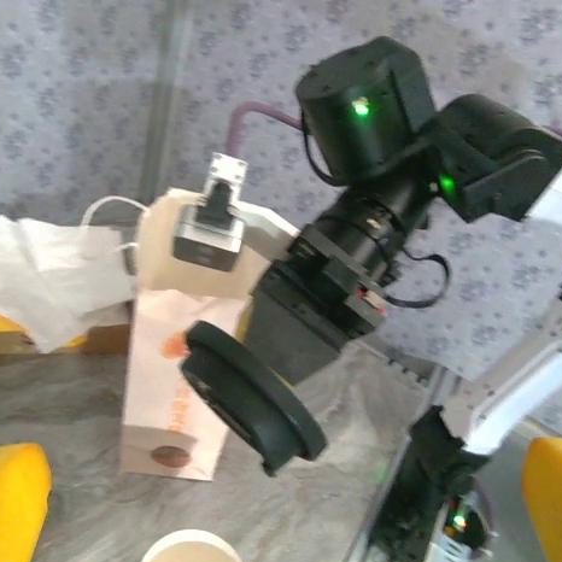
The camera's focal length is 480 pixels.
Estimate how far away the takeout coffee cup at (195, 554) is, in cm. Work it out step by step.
Real size ≈ 7.6 cm
Edges: (146, 554), (236, 554)
Apparent size = 236 - 146 = 90 px
Depth = focal length * real size / apparent size = 480 * 7.6 / 90 = 40.5 cm
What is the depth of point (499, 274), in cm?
78.5
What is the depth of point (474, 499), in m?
0.663
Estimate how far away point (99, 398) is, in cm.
62.0
